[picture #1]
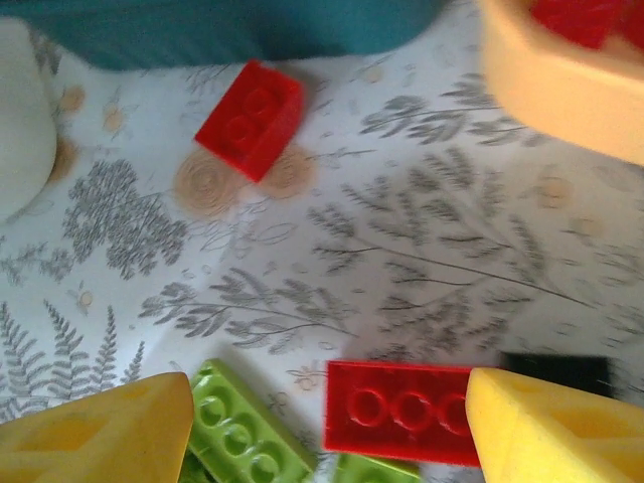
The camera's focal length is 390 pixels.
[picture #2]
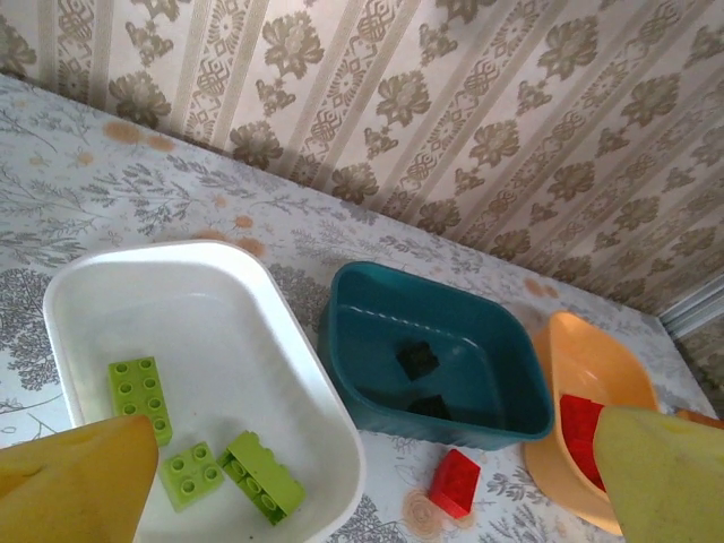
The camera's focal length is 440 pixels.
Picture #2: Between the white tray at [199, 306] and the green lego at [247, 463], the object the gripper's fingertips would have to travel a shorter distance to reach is the green lego.
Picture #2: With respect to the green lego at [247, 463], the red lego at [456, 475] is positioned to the right in the frame.
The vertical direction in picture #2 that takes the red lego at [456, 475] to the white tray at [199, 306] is up.
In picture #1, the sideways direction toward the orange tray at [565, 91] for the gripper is right.
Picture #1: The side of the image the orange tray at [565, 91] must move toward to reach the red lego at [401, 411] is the left.
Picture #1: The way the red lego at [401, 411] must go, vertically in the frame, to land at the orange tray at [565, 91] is up.
